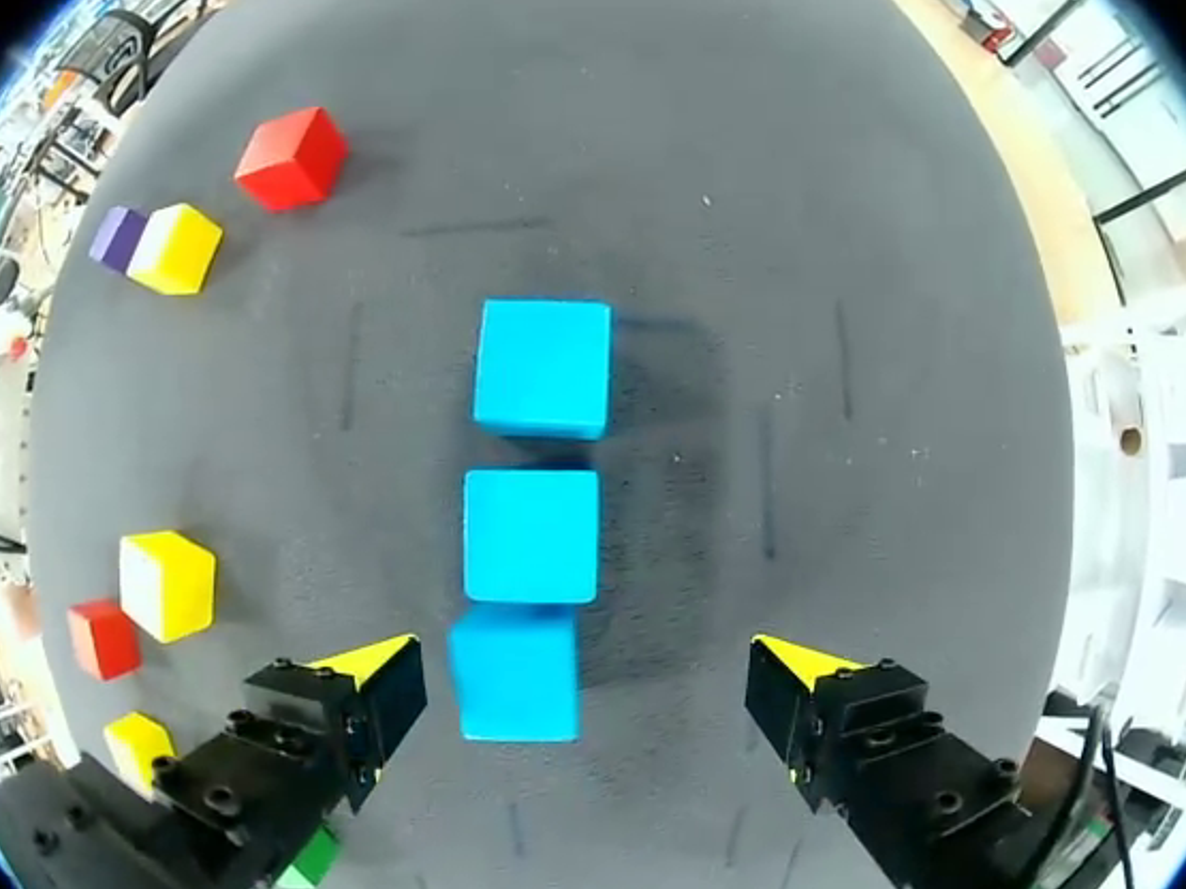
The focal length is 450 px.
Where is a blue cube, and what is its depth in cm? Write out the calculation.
Pixel: (541, 383)
Opposite edges: (476, 365), (611, 372)
Span in the image = sqrt((611 - 476)^2 + (372 - 365)^2) = 135 px
Physical span: about 3.1 cm
Distance from the camera = focal length * physical span / span in the image = 450 * 3.1 / 135 = 10.3 cm
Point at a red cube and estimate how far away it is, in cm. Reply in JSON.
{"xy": [304, 167], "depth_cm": 10.3}
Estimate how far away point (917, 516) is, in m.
0.136
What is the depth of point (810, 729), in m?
0.068
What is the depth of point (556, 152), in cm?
12.9
